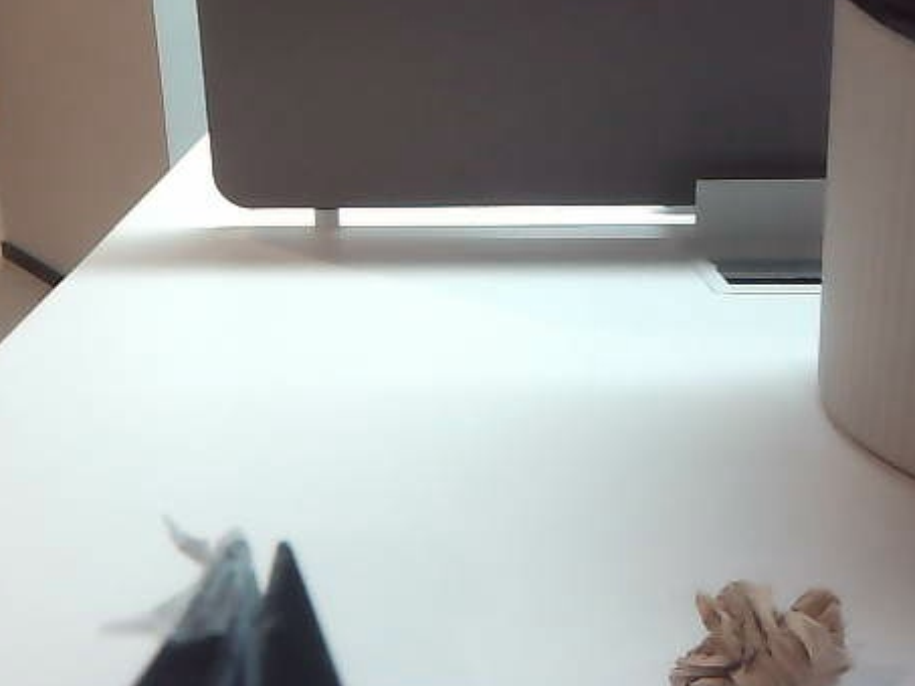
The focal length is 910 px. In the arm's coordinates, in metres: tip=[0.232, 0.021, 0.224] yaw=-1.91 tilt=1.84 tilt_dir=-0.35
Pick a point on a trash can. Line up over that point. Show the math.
Trash can: pixel (905, 251)
Going straight down, the gripper lands: below the image
Error right in the image ≈ 0.264 m
Error up in the image ≈ 0.325 m
Image right, in the arm's axes = (cos(yaw), sin(yaw)) = (cos(-1.91), sin(-1.91)) = (-0.333, -0.943)
Image up, in the arm's axes = (-sin(yaw), cos(yaw)) = (0.943, -0.333)
Move = error right · image right + error up · image up = 0.264 · (-0.333, -0.943) + 0.325 · (0.943, -0.333) = (0.219, -0.357) m
New position = tip + move = (0.232, 0.021) + (0.219, -0.357) = (0.451, -0.336) m
Length of the move = √(0.219² + (-0.357)²) = 0.419 m
Lined up already (within 0.02 m)? 0.419 ≥ 0.02, so no
